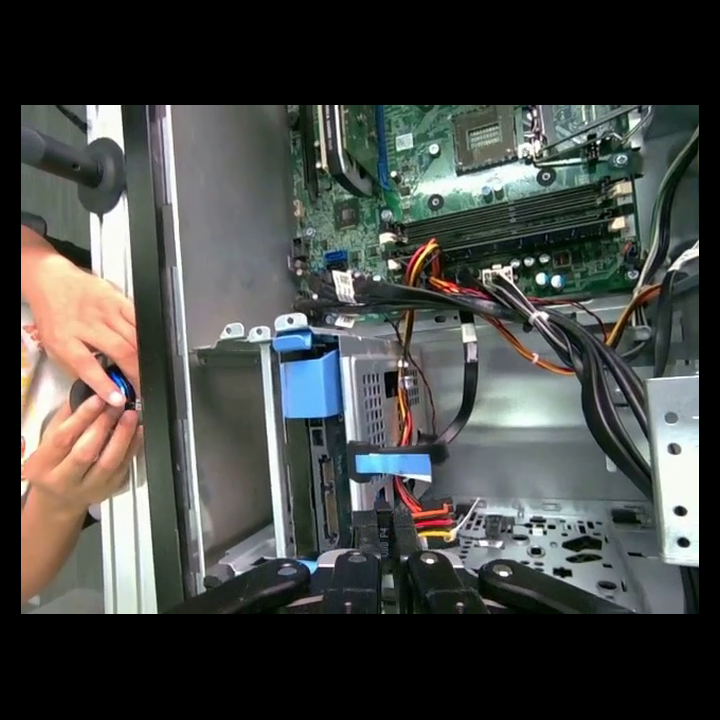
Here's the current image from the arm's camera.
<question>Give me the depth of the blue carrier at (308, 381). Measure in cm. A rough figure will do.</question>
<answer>19 cm</answer>
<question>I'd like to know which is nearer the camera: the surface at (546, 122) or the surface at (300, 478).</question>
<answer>the surface at (300, 478)</answer>
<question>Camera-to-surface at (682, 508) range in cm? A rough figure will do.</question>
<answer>14 cm</answer>
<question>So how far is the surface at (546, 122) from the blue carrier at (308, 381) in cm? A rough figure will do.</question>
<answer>24 cm</answer>
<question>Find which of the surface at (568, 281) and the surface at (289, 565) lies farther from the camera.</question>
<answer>the surface at (568, 281)</answer>
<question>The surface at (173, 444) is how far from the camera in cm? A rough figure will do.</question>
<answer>20 cm</answer>
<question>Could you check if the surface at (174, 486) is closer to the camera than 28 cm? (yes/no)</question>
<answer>yes</answer>
